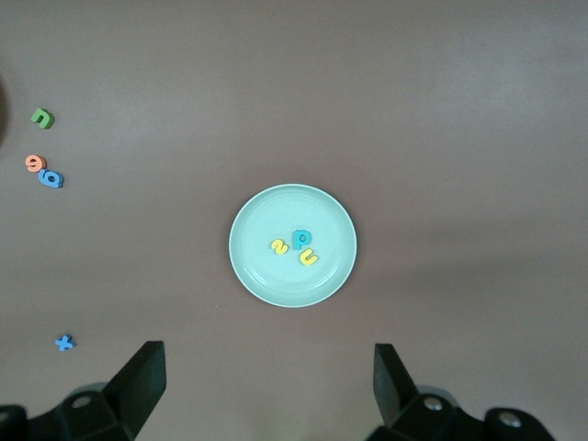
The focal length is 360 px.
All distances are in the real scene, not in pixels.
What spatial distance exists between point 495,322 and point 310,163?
0.415m

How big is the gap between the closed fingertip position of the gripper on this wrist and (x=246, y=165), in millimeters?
423

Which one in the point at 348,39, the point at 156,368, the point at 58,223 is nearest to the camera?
the point at 156,368

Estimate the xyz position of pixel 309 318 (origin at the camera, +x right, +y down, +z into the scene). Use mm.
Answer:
(22, 163, 602)

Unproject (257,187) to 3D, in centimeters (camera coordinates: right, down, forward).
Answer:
(-6.1, -5.4, 56.1)

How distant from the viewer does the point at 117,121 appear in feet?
1.783

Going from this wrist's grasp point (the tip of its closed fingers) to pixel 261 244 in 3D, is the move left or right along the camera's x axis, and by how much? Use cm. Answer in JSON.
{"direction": "left", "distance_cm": 4.5}

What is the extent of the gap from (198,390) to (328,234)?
0.363 meters

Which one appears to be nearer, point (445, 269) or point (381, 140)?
point (381, 140)

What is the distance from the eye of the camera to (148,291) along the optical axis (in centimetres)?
59.5

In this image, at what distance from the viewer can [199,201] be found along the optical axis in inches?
22.28

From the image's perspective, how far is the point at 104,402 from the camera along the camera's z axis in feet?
0.359

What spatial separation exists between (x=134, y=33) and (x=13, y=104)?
218 millimetres

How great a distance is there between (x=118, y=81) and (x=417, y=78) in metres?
0.451

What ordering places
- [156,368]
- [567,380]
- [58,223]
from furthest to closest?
[567,380] > [58,223] > [156,368]

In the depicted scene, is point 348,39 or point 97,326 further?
point 97,326

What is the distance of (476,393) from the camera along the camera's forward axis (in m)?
0.627

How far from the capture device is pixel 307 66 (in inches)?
20.75

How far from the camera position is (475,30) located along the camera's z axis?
1.695 ft

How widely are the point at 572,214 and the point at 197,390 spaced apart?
698 millimetres

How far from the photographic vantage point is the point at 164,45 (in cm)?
52.3

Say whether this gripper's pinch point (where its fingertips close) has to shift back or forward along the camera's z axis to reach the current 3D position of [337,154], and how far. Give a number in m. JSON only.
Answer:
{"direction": "forward", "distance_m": 0.388}

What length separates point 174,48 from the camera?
1.716 ft

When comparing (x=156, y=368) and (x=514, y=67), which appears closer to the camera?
(x=156, y=368)

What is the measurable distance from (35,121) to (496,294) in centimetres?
78.9

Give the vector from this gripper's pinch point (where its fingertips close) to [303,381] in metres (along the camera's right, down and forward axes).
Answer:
(0.024, 0.222, 0.461)

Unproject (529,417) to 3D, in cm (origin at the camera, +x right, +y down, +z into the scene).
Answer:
(6.4, 5.4, 9.7)
